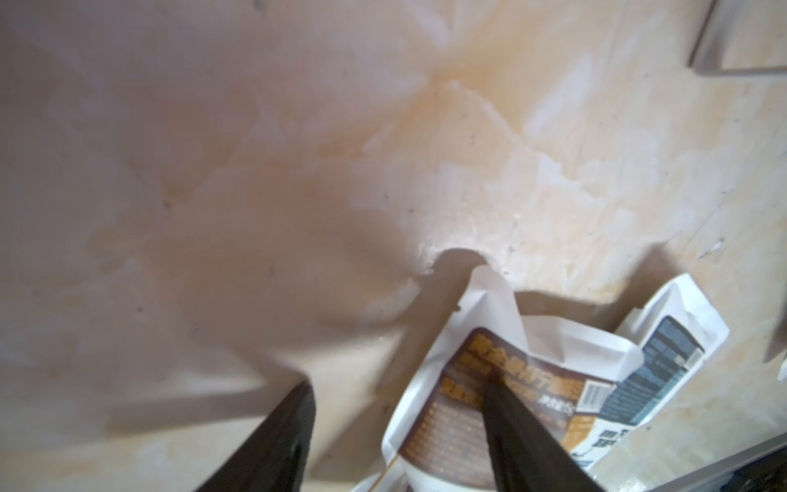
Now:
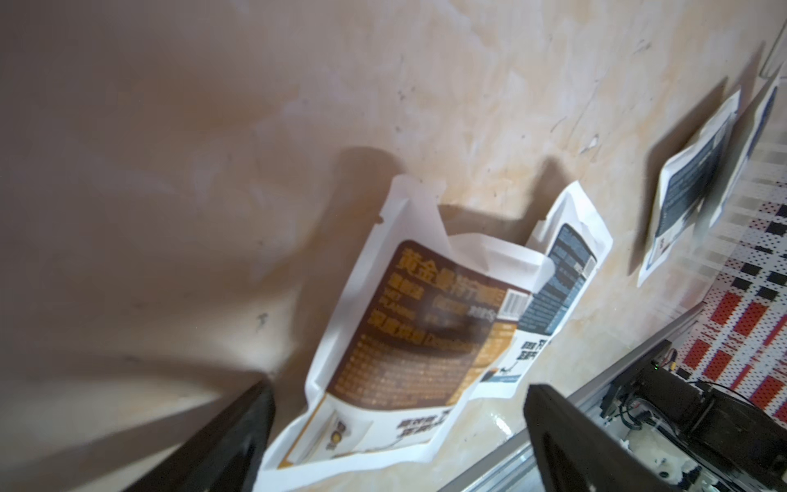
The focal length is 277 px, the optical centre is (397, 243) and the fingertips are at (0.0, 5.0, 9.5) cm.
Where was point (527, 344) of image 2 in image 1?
[606, 433]
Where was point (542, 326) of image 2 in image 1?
[626, 417]
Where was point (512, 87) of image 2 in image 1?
[619, 221]
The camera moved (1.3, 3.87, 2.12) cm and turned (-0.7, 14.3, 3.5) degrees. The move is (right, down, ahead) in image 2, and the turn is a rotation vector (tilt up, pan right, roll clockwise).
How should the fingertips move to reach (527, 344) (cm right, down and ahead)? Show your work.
Match in image 1: (606, 433)
Lens distortion: small, but non-square pixels can throw off triangulation
Depth by eye ≈ 15.8 cm
Right of the camera ≈ 7.4 cm
Down from the camera ≈ 5.4 cm
Offset = (right, down, depth) - fingertips = (7.4, 5.4, 15.8) - (0.0, 5.0, 9.5) = (7.4, 0.4, 6.3) cm
If I closed now, would that point be between the fingertips? no
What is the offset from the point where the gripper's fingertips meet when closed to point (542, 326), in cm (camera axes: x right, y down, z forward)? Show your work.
Match in image 1: (626, 417)
Lens distortion: small, but non-square pixels can throw off triangulation
Depth by eye ≈ 15.6 cm
Right of the camera ≈ 8.1 cm
Down from the camera ≈ 4.4 cm
Offset = (right, down, depth) - fingertips = (8.1, 4.4, 15.6) - (0.0, 5.0, 9.5) = (8.1, -0.6, 6.1) cm
If I closed now, would that point be between the fingertips? no
